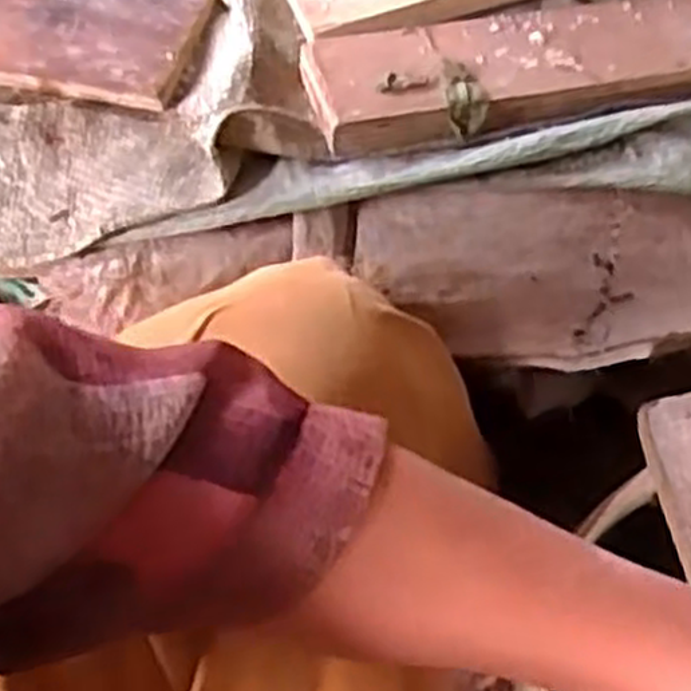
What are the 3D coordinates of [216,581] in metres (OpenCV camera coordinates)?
(-0.037, 0.069, 0.305)

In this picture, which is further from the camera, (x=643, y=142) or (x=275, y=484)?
(x=643, y=142)

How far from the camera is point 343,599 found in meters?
0.306

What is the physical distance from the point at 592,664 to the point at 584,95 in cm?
28.7

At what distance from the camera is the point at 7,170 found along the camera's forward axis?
0.507 meters

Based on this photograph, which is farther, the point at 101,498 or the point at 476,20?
the point at 476,20

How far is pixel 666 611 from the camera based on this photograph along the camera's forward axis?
30.8 cm

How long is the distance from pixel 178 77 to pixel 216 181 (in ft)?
0.327

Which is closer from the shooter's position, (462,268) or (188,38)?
(462,268)

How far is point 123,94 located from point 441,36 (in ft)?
0.553

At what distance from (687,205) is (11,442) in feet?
1.127

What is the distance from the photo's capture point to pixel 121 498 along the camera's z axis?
293 millimetres

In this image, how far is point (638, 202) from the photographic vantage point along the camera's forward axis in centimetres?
48.1

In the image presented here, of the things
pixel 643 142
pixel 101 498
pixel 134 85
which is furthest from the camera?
pixel 134 85

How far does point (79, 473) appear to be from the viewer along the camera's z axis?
286 millimetres

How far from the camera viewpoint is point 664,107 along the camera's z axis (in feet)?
1.602

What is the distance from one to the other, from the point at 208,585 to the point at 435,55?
297mm

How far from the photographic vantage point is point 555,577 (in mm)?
308

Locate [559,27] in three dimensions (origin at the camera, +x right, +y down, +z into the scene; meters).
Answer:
(0.111, -0.166, 0.506)

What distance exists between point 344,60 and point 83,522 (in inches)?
11.13

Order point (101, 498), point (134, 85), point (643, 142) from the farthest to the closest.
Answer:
point (134, 85) > point (643, 142) > point (101, 498)

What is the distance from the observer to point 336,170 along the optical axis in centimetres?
47.4

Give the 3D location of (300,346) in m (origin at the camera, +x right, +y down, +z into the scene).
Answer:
(-0.016, 0.000, 0.379)
